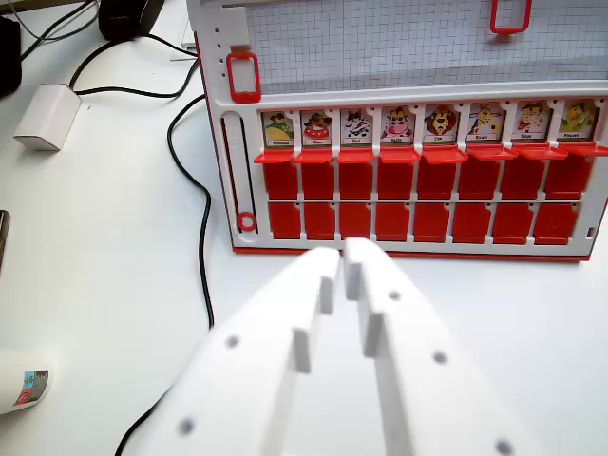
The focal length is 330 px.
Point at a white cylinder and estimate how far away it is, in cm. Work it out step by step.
Position in the image: (21, 382)
Opposite edges: (27, 350), (27, 408)
Size in the image = 408 - 350 = 58 px
True size ~ 4.7 cm
Depth = focal length * true size / size in the image = 330 * 4.7 / 58 = 26.7 cm
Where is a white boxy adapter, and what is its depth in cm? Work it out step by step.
Position in the image: (45, 116)
Opposite edges: (33, 149), (65, 85)
Size in the image = sqrt((65 - 33)**2 + (149 - 85)**2) = 72 px
True size ~ 9.1 cm
Depth = focal length * true size / size in the image = 330 * 9.1 / 72 = 41.7 cm
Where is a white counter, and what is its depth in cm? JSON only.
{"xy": [104, 256], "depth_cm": 33.2}
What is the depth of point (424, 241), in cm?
29.0
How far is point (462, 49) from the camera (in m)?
0.22
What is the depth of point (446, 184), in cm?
26.2
